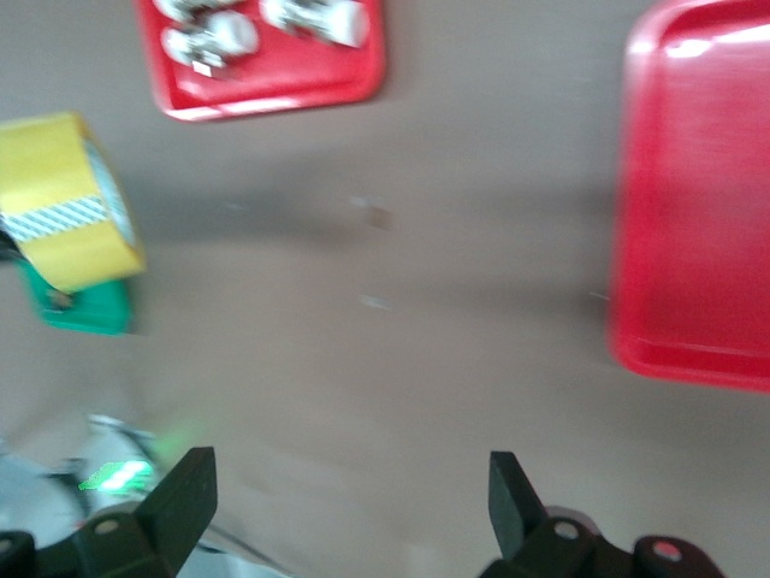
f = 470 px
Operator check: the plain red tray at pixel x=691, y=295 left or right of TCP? Right
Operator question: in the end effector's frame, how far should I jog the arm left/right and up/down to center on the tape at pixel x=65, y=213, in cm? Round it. Left by 23 cm, up by 10 cm
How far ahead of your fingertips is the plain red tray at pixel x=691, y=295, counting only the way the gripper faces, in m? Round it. Approximately 0.28 m
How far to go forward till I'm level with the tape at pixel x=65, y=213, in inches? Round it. Approximately 8 in
